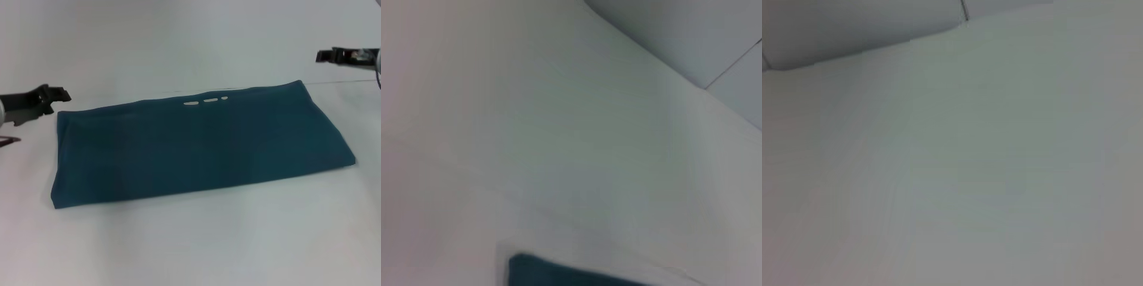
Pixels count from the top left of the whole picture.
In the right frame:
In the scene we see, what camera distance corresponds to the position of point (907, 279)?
38.5 cm

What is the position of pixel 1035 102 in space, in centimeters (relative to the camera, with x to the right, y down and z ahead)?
(10.0, -4.9, 54.3)

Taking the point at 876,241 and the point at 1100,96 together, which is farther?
the point at 1100,96

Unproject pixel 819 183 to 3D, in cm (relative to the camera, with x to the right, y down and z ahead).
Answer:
(-15.5, 4.7, 53.5)

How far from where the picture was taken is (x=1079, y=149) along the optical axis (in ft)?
1.49

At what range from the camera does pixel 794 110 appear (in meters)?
0.71

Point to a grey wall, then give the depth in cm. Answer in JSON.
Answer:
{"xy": [869, 1], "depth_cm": 78.4}

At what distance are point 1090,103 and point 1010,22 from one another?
293 millimetres

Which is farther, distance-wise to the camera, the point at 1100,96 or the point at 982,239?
the point at 1100,96

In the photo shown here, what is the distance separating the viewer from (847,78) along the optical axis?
752 millimetres

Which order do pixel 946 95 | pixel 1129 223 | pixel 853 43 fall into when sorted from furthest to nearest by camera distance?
pixel 853 43, pixel 946 95, pixel 1129 223

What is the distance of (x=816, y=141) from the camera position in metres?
0.61

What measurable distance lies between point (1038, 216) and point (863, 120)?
0.32 metres

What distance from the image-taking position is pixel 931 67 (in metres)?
0.70

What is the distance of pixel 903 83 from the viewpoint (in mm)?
683

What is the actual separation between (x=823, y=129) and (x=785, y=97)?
16.4 centimetres

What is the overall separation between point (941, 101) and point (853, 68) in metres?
0.24

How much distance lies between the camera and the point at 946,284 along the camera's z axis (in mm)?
370
